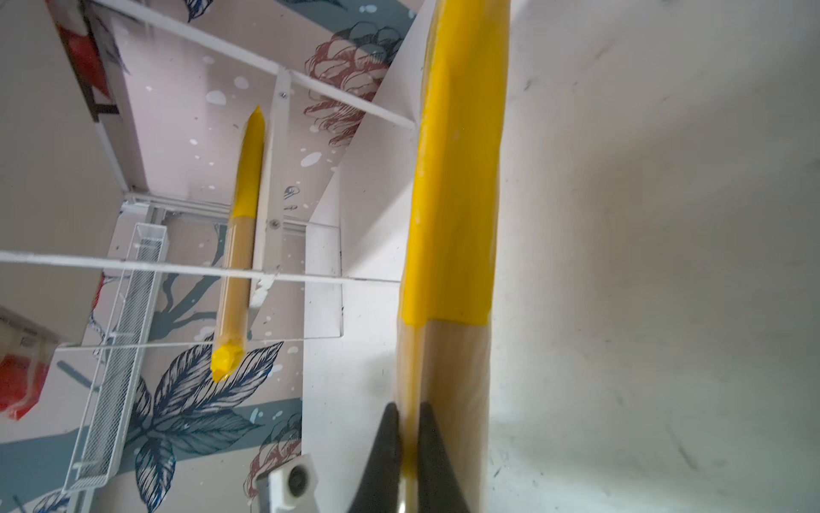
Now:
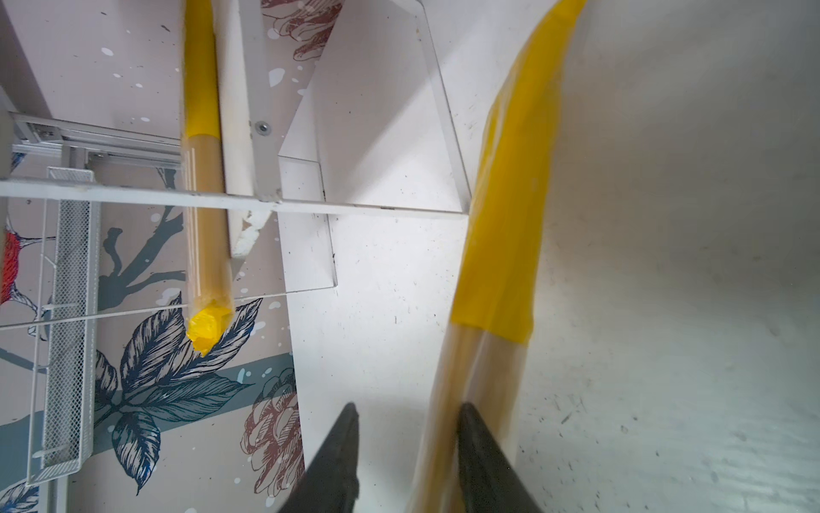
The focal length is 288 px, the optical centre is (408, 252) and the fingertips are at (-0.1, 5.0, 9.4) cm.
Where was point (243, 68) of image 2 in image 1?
[269, 179]
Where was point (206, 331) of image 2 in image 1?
[222, 364]
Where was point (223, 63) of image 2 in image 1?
[263, 168]
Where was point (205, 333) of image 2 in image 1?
[221, 366]
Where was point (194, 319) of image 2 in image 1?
[215, 353]
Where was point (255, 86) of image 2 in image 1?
[275, 193]
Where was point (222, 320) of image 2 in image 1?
[235, 356]
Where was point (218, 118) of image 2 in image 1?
[256, 204]
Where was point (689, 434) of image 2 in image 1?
[574, 489]
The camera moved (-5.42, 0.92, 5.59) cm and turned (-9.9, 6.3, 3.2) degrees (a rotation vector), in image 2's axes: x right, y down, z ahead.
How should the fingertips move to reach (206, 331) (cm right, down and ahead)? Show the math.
Same point in image 1: (222, 364)
Lens distortion: small, but non-square pixels can throw off triangulation
Depth ≈ 21.1 cm
Right of the camera ≈ -14.8 cm
Down from the camera ≈ 5.4 cm
Offset = (right, down, depth) - fingertips = (-14.8, 5.4, 21.1) - (-0.1, 5.0, 9.4) = (-14.7, 0.4, 11.7) cm
Between the fingers? no
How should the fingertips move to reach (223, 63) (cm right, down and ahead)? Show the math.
Same point in image 1: (263, 168)
Lens distortion: small
With the camera's turn undone = (263, 168) rotated by (9.9, -6.3, -3.2) degrees = (202, 113)
Parallax in y = 113 - 63 = 50 px
Pixels from centre = 113 - 252 = -139 px
Depth = (focal length · move down - pixels from centre · move ahead) / parallax = (288 · 0.92 - (-139) · 5.59) / 50 = (264.96 - (-777.01)) / 50 = 1041.97 / 50 = 20.8 cm
Right of the camera ≈ -13.4 cm
Down from the camera ≈ -12.8 cm
Offset = (right, down, depth) - fingertips = (-13.4, -12.8, 20.8) - (-0.1, 5.0, 9.4) = (-13.3, -17.8, 11.4) cm
Between the fingers? no
